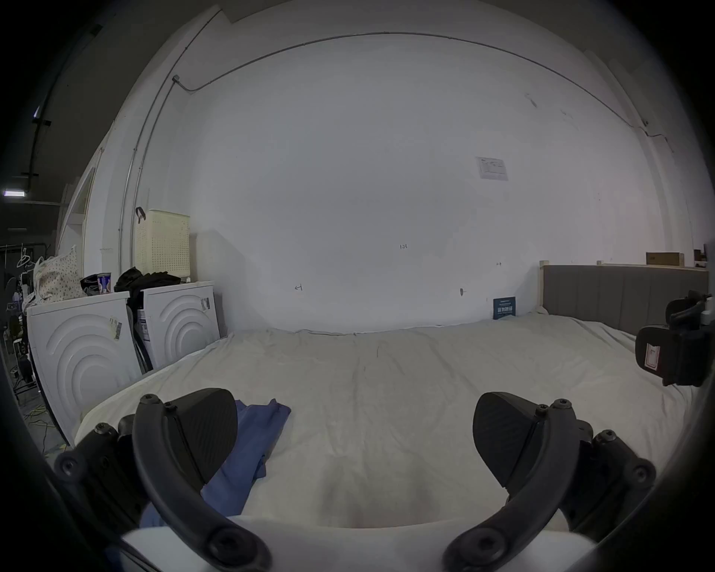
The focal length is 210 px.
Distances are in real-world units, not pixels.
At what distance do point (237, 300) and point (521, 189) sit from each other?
6.866 ft

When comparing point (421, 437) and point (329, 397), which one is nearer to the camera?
point (421, 437)

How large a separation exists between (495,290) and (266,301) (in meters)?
1.45

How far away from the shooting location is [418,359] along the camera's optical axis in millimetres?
707

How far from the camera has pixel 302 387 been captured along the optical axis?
1.833ft

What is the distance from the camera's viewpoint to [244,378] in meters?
0.59

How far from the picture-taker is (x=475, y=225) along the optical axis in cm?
112.5

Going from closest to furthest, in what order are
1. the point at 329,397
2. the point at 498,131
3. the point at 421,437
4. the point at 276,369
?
the point at 421,437 < the point at 329,397 < the point at 276,369 < the point at 498,131

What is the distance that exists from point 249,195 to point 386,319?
1217mm

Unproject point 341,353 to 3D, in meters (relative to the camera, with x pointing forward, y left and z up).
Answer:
(0.818, 0.064, -0.266)

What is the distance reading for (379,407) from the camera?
453 mm

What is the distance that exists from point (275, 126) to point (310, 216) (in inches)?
31.31

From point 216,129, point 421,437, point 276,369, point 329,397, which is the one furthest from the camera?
point 216,129

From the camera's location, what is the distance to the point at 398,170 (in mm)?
1140

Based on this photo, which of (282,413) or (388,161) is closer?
(282,413)

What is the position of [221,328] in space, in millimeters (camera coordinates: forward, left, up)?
(1349, 1014, -307)

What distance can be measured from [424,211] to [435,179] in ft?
0.74

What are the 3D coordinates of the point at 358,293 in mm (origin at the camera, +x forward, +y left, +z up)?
(1219, -1, -37)

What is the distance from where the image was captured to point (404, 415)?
1.368 feet

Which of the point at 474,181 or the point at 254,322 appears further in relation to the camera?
the point at 254,322

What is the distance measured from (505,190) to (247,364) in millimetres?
1713

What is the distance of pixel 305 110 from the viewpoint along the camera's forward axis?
1.14 meters

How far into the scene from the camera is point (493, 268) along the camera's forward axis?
1.13 meters
